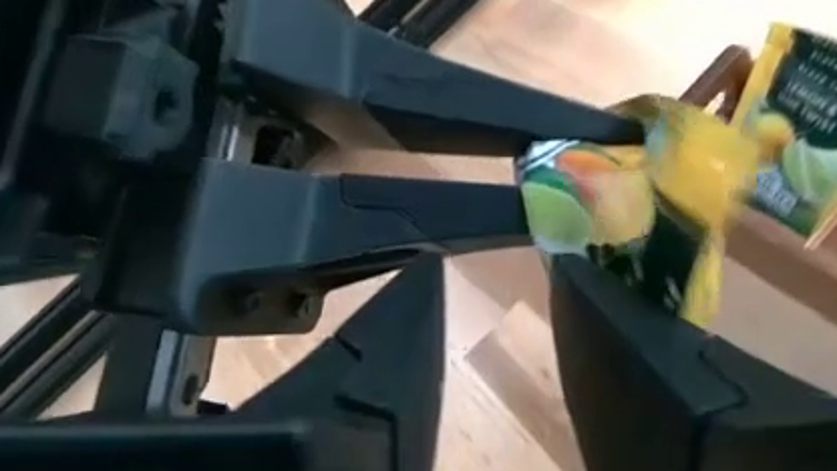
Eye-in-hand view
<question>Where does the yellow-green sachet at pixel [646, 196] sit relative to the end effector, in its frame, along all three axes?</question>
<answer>right by 21 mm / up by 15 mm / back by 1 mm</answer>
